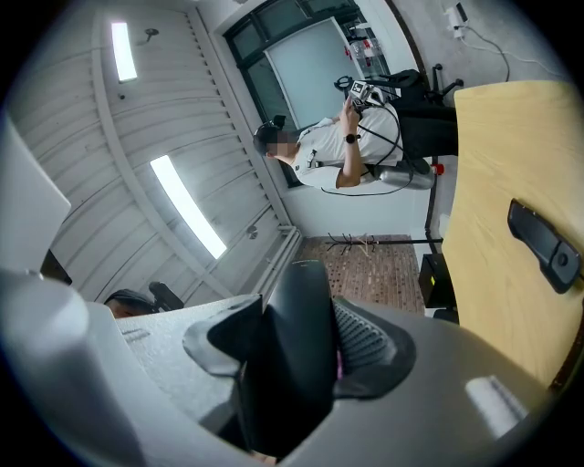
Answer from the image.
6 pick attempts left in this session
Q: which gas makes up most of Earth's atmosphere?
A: Nitrogen
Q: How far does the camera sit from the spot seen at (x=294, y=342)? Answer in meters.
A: approx. 0.07 meters
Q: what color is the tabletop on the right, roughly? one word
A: Yellow
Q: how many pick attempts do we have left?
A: 6 pick attempts
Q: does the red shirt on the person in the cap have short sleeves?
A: Yes, but the shirt is white
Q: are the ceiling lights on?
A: Yes, they're on
